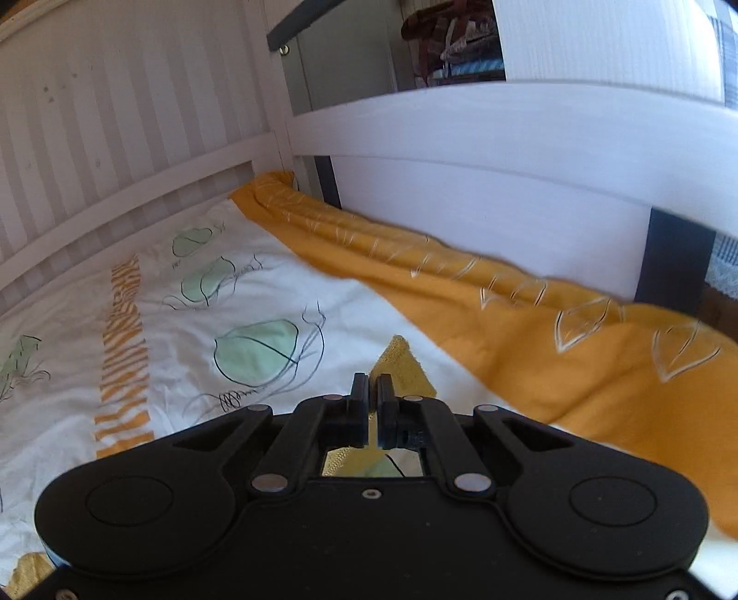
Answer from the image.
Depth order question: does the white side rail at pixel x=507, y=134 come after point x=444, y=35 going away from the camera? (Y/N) N
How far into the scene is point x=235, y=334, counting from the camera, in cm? It's 45.0 cm away.
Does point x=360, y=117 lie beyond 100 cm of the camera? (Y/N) N
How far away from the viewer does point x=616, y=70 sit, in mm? 197 mm.
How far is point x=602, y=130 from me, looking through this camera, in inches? It's roughly 9.5 in from the lens.
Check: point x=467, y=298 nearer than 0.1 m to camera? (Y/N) N
